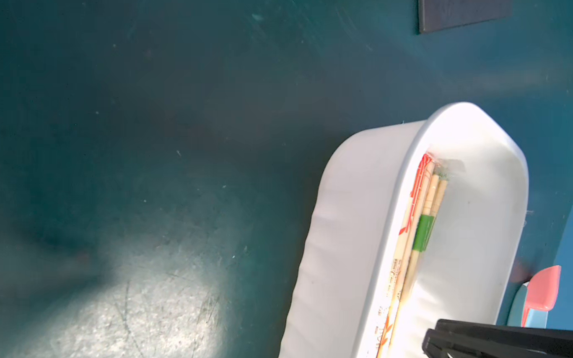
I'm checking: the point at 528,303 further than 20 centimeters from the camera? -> yes
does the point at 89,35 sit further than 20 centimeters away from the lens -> no
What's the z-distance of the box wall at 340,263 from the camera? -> 13.4 centimeters
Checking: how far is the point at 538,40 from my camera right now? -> 32.1 centimeters
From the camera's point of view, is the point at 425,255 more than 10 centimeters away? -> yes
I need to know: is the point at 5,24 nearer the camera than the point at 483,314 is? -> yes
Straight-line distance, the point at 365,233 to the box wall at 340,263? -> 2.0 centimeters
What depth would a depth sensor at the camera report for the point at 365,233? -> 12.4 centimeters
